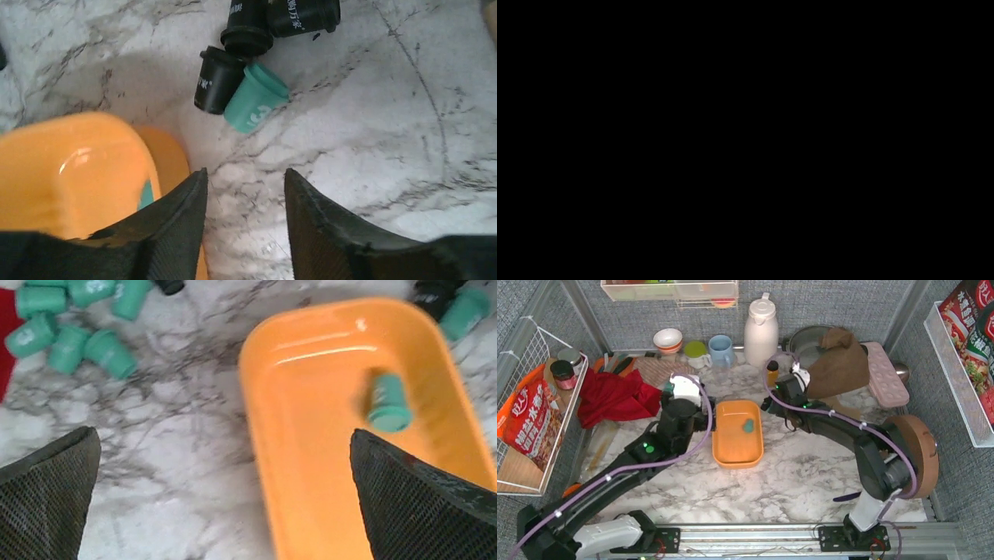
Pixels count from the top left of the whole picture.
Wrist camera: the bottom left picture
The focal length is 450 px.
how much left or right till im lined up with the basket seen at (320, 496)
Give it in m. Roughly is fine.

0.08 metres to the right

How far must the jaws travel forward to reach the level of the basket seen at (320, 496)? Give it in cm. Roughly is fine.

~8 centimetres

